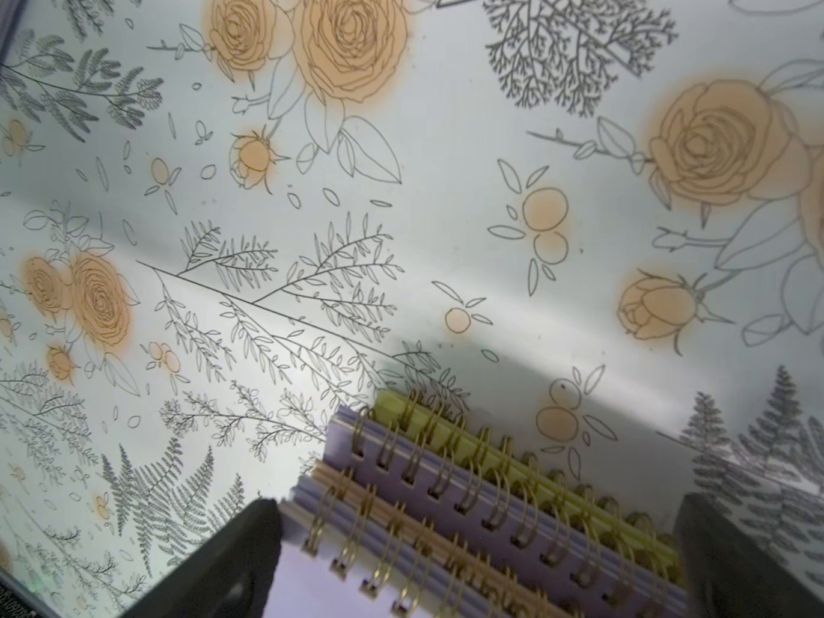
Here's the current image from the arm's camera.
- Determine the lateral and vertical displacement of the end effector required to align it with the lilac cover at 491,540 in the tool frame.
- 0.5 centimetres right and 1.6 centimetres down
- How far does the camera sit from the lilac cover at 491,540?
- 10.8 centimetres
